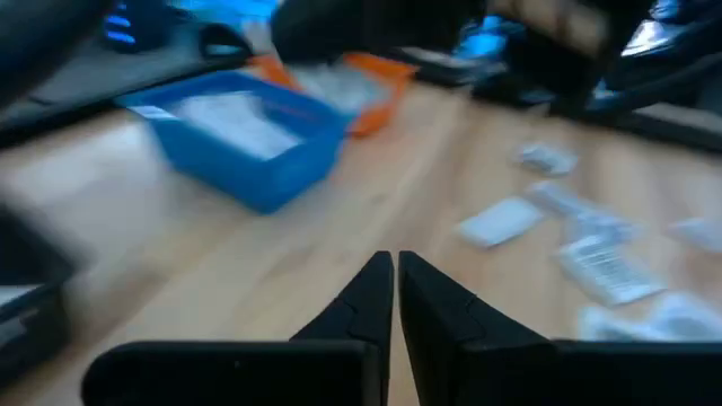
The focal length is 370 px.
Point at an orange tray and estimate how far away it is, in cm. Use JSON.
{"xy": [367, 124], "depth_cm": 39.9}
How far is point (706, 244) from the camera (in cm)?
31.7
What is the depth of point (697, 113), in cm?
54.1
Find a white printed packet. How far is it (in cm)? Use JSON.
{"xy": [512, 215], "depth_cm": 31.9}
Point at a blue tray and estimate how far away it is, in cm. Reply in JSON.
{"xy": [264, 182], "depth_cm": 26.0}
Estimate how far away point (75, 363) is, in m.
0.181
